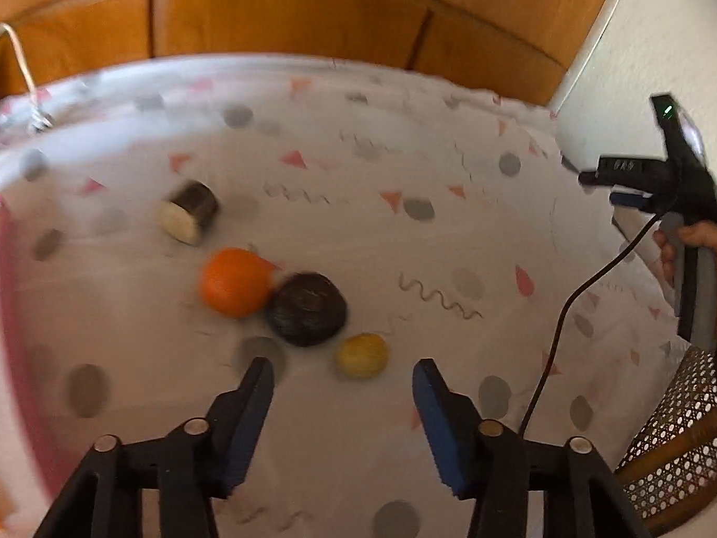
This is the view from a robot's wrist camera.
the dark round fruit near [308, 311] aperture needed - 41 millimetres
